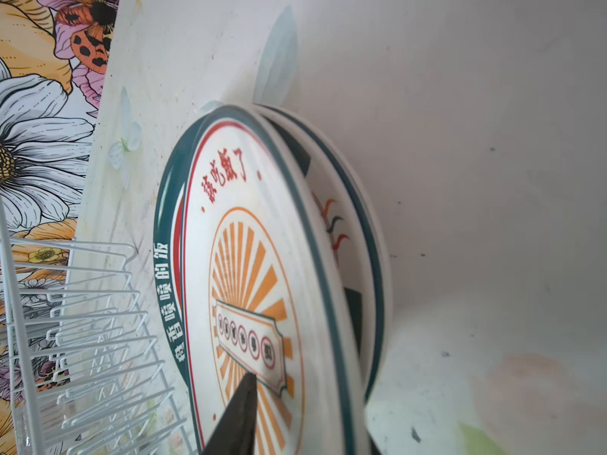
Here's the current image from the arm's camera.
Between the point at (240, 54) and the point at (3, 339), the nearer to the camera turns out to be the point at (240, 54).
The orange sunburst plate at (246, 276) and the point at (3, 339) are 105.6 centimetres apart.
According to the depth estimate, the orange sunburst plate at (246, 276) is 11.0 centimetres from the camera.
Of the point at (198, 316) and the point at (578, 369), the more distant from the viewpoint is the point at (198, 316).
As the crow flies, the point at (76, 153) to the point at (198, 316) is 46.0 centimetres.
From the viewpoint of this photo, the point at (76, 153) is 43.2 centimetres away.
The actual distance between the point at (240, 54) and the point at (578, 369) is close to 22.2 centimetres.
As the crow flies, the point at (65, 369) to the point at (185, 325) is 89.9 centimetres.
